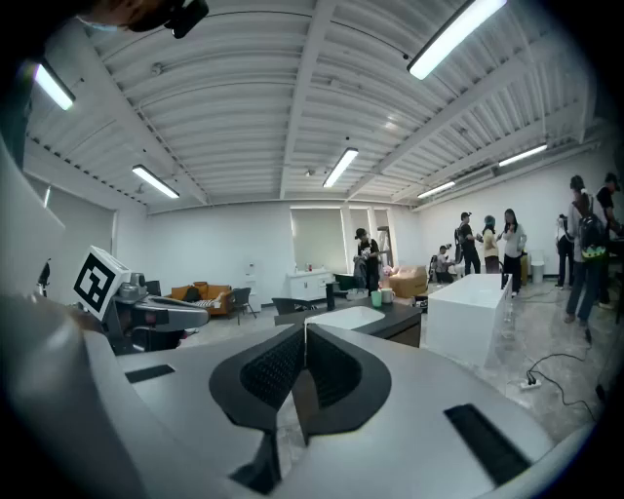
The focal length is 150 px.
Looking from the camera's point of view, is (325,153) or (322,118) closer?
(322,118)

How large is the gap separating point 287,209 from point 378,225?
310.4 centimetres

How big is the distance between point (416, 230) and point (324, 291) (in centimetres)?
429.2

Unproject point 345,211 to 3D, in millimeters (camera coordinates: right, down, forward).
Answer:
(1091, -1200, 4312)

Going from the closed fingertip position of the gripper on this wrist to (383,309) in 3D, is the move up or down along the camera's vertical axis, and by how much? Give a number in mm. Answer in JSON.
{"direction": "down", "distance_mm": 320}

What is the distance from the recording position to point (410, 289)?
2903 mm

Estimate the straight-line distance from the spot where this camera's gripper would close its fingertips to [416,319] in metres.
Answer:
0.895

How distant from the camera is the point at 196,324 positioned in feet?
0.533

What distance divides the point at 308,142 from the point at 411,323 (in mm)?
2539

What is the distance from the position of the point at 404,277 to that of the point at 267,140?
3795 mm

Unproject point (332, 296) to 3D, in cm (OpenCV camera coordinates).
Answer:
(16.3, 32.3, 99.7)

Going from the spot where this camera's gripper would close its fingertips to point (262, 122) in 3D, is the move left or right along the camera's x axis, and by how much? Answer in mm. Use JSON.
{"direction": "left", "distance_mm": 591}

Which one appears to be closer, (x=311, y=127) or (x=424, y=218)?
(x=311, y=127)

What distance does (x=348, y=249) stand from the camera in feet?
13.814

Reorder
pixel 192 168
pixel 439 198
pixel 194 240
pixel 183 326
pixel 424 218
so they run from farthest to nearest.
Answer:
pixel 424 218
pixel 439 198
pixel 194 240
pixel 192 168
pixel 183 326

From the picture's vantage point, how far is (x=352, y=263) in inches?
162.78

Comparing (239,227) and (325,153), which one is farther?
(239,227)

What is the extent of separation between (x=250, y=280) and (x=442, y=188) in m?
5.300

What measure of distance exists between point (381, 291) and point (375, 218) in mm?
4378

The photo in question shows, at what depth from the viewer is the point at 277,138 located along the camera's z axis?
1.834 metres

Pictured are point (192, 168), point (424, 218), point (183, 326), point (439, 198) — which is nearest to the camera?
point (183, 326)

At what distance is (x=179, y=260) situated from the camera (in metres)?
2.886

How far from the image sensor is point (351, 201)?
4393 mm

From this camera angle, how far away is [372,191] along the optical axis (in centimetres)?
409.6

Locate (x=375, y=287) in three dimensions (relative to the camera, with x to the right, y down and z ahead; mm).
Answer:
(1343, 739, 2797)

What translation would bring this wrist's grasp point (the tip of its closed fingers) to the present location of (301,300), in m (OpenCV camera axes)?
(-0.089, 0.562, 1.648)

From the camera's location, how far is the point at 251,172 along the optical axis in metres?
2.538
